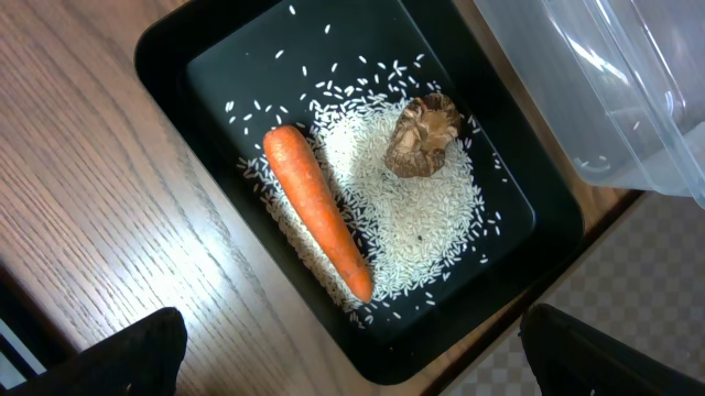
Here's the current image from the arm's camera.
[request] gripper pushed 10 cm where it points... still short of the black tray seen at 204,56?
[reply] Yes
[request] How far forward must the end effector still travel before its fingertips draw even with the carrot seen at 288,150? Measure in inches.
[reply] 5.7
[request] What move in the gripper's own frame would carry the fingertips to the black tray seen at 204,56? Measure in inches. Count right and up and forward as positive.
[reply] -4.1, 2.1, 7.6
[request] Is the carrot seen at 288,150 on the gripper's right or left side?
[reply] left
